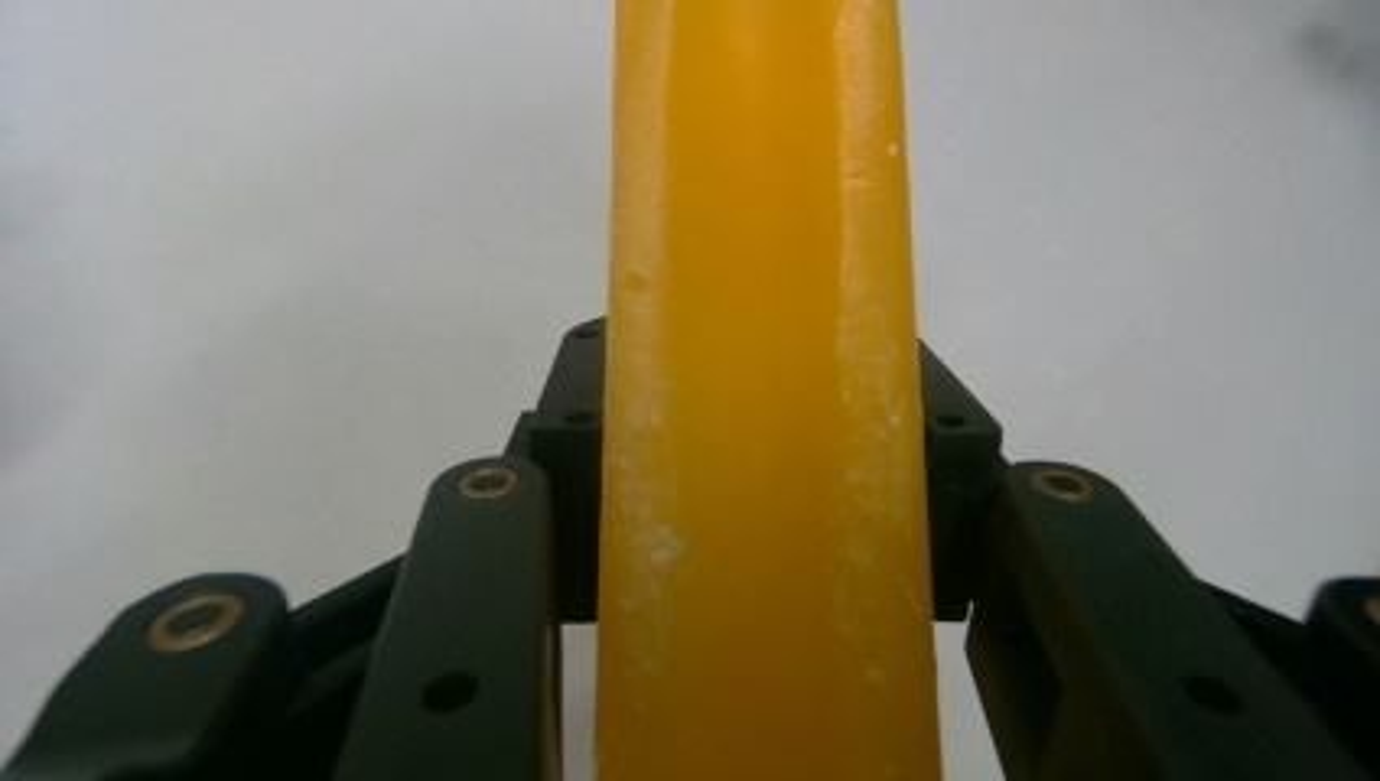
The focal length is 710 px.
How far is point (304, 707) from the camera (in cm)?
6.1
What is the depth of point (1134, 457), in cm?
20.6
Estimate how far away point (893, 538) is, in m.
0.071
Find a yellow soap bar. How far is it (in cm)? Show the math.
Pixel: (763, 558)
Opposite edges: (610, 390), (919, 390)
Apparent size = 919 − 610 = 309 px
True size ≈ 3.3 cm
Distance from the camera = focal length × true size ÷ apparent size = 710 × 3.3 ÷ 309 = 7.6 cm
